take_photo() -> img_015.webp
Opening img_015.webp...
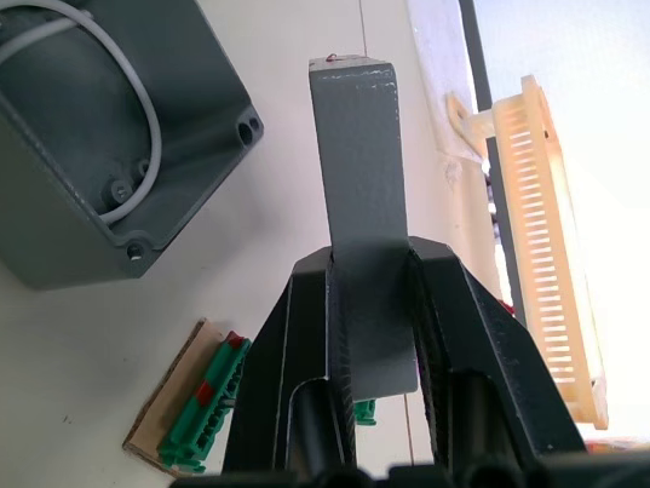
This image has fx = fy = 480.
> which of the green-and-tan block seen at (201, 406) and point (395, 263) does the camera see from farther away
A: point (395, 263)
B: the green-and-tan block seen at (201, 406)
B
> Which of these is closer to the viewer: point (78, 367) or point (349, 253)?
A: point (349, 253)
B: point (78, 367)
A
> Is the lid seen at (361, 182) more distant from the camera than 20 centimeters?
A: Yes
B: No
B
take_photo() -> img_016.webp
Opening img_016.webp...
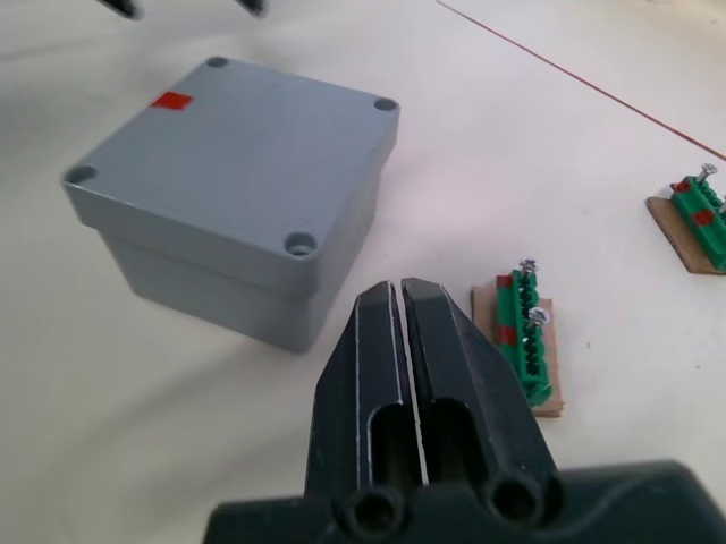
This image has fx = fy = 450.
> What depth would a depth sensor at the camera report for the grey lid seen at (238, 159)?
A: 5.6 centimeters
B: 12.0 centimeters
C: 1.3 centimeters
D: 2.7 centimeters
B
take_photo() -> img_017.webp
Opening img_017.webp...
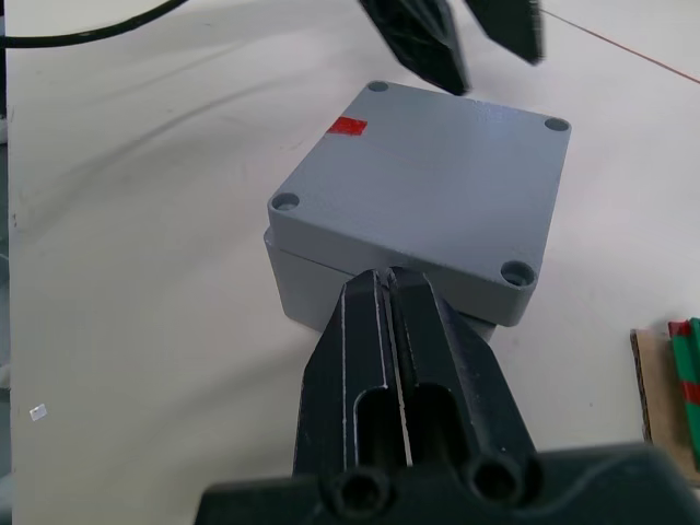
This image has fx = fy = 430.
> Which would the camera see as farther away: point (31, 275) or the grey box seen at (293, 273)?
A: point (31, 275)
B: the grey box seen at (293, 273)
A
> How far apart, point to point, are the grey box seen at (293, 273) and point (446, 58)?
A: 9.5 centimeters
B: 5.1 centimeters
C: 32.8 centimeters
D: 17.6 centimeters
A
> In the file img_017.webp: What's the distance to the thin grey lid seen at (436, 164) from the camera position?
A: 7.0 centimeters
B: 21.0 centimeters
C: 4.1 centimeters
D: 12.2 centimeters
D
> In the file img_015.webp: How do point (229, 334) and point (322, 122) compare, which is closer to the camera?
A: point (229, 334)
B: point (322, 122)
B
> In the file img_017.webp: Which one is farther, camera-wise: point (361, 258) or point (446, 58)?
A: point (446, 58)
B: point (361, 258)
A
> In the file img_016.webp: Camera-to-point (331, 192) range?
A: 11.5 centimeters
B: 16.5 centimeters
A
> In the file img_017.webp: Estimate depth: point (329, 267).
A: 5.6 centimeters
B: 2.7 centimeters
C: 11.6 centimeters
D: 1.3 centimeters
C
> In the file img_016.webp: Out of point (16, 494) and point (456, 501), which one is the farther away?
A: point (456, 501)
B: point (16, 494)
B
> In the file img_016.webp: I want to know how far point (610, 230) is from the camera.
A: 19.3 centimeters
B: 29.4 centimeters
A
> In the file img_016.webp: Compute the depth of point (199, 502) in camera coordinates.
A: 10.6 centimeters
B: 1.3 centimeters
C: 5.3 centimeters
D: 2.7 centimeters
A
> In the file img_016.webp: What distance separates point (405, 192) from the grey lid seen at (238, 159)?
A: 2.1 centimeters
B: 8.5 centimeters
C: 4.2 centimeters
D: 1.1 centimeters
B
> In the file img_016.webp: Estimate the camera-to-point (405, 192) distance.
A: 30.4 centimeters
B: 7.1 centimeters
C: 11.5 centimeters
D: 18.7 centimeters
D
